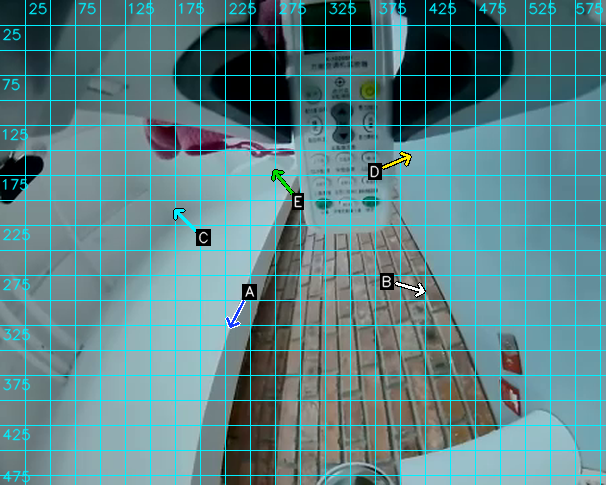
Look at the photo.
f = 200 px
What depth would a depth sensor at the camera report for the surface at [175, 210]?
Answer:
approx. 240.5 centimetres
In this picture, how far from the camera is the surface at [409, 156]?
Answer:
approx. 57.6 centimetres
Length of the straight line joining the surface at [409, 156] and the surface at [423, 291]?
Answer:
approx. 45.6 centimetres
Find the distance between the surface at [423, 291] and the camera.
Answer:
approx. 56.3 centimetres
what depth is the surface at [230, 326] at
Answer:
approx. 61.7 centimetres
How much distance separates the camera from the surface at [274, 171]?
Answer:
approx. 179.6 centimetres
